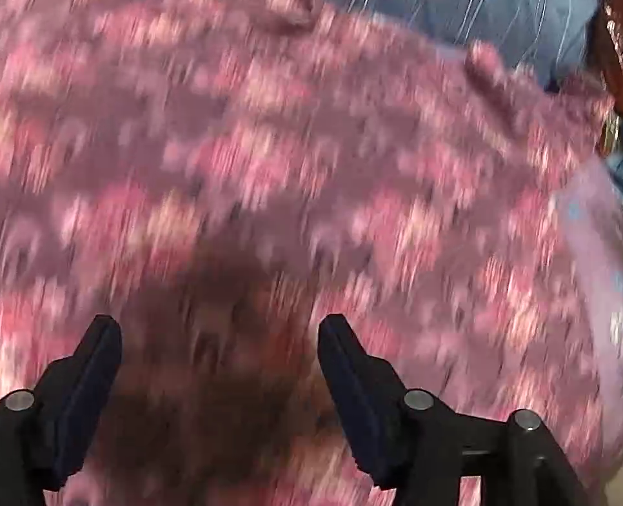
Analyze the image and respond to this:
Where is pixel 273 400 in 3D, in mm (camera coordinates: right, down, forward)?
(-14, 61, 158)

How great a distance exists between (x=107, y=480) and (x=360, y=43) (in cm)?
37.4

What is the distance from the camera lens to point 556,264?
0.293 metres

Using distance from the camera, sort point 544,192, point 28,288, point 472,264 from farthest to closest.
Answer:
point 544,192
point 472,264
point 28,288

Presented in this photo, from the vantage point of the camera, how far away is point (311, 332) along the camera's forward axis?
17.7 centimetres

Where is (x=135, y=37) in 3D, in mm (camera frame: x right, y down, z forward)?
(-112, -145, 219)

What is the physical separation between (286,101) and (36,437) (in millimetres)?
233

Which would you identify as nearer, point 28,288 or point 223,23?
point 28,288

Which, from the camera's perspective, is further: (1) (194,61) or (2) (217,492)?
(1) (194,61)

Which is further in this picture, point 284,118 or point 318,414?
point 284,118

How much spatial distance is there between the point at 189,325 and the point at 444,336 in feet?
0.442

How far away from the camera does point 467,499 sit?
179 millimetres

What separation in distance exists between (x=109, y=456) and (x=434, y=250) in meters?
0.195

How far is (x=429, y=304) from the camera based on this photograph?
0.690 ft

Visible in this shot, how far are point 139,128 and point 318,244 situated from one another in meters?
0.111

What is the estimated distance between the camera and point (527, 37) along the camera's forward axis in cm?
42.6

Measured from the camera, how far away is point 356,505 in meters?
0.153

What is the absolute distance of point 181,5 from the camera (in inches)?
10.13

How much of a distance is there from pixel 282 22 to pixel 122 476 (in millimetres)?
339

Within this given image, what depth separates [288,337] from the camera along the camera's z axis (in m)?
0.172

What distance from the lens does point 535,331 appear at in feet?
0.815

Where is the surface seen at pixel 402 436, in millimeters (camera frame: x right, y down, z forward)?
(21, 39, 78)

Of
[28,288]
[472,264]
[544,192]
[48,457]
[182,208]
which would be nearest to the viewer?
[48,457]
